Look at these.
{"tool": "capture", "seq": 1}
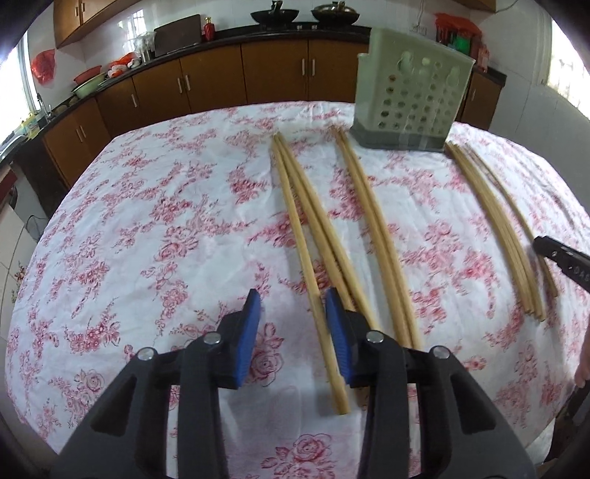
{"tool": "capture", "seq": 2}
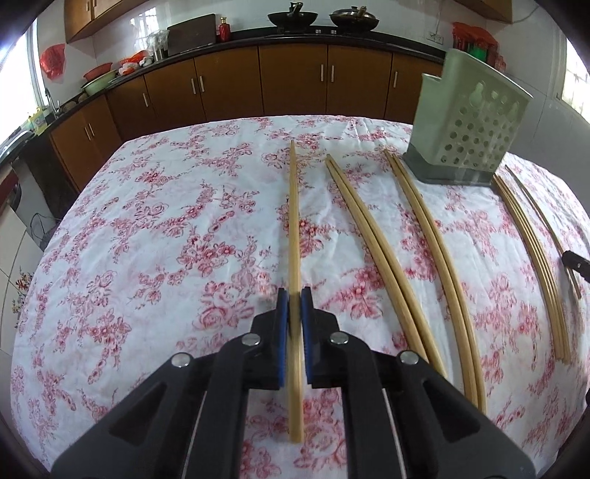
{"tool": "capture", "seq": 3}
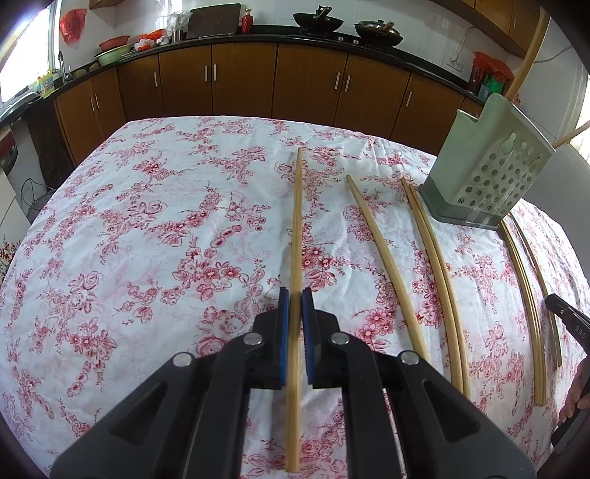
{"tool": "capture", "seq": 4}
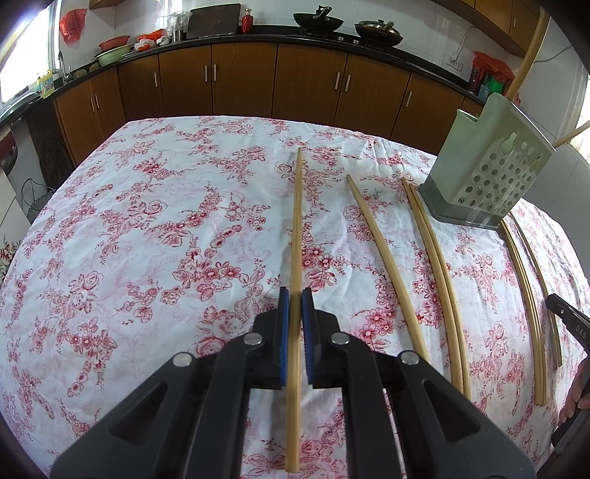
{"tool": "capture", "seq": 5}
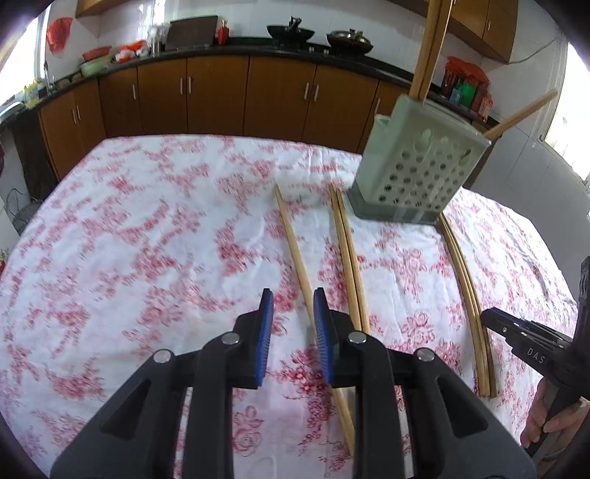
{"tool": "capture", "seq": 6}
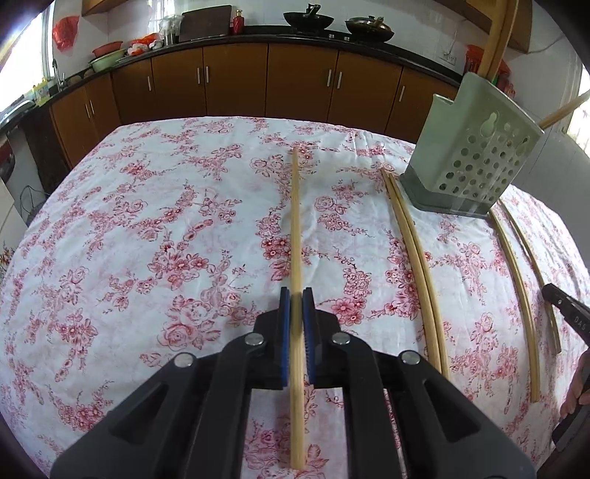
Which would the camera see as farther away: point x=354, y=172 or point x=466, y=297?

Point x=354, y=172.

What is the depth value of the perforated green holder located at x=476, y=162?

About 15.2 cm.

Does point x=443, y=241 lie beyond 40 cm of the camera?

No.

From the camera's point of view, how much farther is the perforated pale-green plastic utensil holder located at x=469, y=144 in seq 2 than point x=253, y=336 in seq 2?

About 8.7 cm.

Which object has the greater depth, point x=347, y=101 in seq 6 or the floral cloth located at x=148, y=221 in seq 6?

Point x=347, y=101 in seq 6.

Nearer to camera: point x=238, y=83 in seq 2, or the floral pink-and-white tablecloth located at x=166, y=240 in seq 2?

The floral pink-and-white tablecloth located at x=166, y=240 in seq 2.

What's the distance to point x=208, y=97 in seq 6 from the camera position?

About 113.0 cm.

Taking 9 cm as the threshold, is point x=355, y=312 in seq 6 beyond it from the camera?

Yes.

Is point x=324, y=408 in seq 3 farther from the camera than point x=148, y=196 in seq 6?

No.

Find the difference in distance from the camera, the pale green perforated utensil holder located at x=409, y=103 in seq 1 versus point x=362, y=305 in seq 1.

About 6.7 cm.

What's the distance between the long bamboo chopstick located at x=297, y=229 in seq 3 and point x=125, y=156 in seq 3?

About 24.1 cm.

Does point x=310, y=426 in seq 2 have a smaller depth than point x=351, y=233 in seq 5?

Yes.

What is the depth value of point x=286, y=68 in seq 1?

About 105.1 cm.

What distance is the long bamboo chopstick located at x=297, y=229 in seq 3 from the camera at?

About 16.4 cm.

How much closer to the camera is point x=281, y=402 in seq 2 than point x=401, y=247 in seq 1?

5.9 cm.

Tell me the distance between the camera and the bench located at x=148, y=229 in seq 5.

About 19.1 cm.

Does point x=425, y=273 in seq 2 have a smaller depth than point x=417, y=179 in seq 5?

Yes.

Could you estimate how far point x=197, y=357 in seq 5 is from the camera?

About 6.7 cm.

